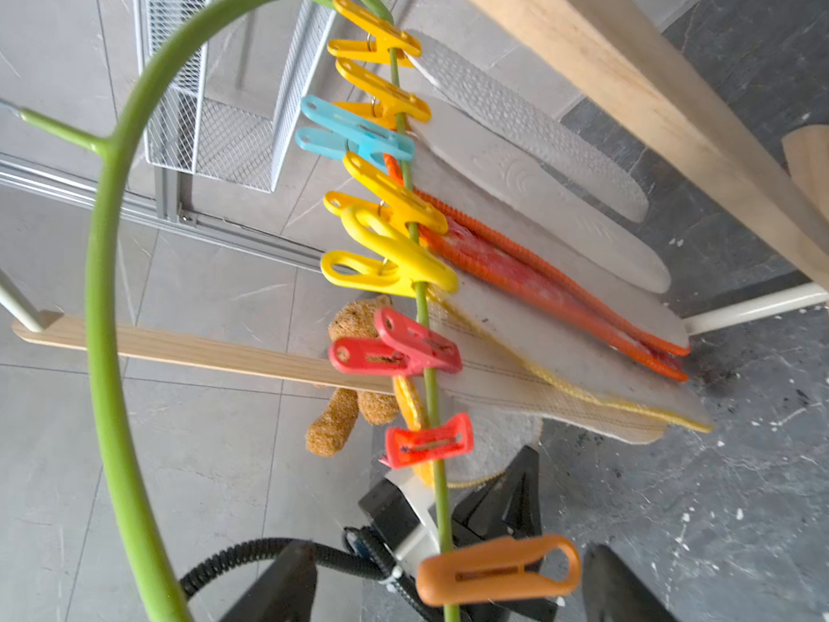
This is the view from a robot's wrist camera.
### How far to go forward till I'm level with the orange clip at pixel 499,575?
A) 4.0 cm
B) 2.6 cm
B)

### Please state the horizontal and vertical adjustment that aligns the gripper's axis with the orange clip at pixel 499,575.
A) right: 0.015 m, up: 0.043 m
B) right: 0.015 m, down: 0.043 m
B)

